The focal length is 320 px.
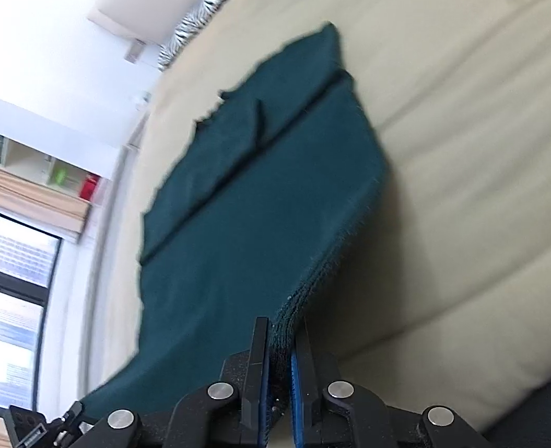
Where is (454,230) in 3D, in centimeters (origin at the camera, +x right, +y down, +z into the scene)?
(13.4, 0.3, 21.7)

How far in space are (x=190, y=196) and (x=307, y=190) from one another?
0.287 m

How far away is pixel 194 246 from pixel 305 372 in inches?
17.59

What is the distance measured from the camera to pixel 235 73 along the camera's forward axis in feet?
2.243

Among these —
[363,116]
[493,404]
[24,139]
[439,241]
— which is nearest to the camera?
[493,404]

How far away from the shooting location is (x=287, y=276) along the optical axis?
0.332 metres

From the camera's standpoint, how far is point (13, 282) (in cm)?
225.9

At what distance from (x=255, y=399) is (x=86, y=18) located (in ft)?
8.494

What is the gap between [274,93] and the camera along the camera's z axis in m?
0.488

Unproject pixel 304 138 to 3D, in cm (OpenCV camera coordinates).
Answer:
(3.5, -10.6, 39.3)

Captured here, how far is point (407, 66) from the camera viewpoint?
302 millimetres

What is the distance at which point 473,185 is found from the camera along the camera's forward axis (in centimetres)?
21.4

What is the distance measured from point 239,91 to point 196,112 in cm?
23.5

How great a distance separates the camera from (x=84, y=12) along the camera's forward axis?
5.354ft

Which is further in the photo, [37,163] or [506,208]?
[37,163]

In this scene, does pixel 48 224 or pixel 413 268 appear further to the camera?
pixel 48 224

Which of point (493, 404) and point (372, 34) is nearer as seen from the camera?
point (493, 404)

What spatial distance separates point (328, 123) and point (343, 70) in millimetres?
87

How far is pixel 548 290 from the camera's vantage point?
0.138 metres

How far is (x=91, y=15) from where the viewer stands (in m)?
1.631

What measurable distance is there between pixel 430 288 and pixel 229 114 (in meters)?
0.501

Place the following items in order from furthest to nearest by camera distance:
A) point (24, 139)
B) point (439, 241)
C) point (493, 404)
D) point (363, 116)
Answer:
point (24, 139)
point (363, 116)
point (439, 241)
point (493, 404)

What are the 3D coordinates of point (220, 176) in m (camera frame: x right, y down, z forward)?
(-0.088, -0.077, 0.511)
